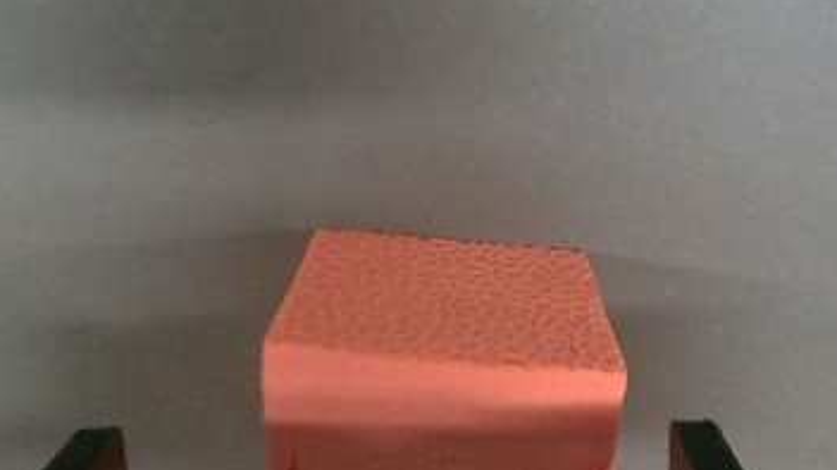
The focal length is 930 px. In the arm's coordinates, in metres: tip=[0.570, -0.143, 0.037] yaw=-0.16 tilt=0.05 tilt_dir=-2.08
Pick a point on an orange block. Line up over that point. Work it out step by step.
Orange block: at (437, 466)
Where the gripper would land: (400, 444)
Gap right in the picture ≈ 0.007 m
Gap up in the picture ≈ 0.000 m
Picture right, in the arm's axes = (cos(yaw), sin(yaw)) = (cos(-0.16), sin(-0.16)) = (0.987, -0.159)
Picture up, in the arm's axes = (-sin(yaw), cos(yaw)) = (0.159, 0.987)
Move = gap right · picture right + gap up · picture up = 0.007 · (0.987, -0.159) + 0.000 · (0.159, 0.987) = (0.007, -0.001) m
New position = tip + move = (0.570, -0.143) + (0.007, -0.001) = (0.577, -0.144) m
Length of the move = √(0.007² + (-0.001)²) = 0.007 m
Lined up before the move (within 0.02 m)? 0.007 < 0.02, so yes
